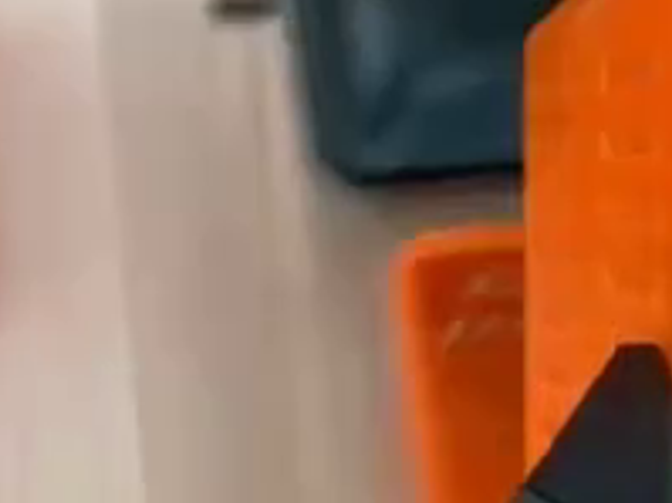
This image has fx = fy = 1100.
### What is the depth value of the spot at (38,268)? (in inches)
~15.2 inches

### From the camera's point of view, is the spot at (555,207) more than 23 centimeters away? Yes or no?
no

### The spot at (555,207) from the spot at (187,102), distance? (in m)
~0.287 meters

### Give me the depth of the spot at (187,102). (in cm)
~40.9 centimeters

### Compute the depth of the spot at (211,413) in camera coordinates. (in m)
~0.378 meters

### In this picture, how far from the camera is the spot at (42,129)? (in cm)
~39.9 centimeters

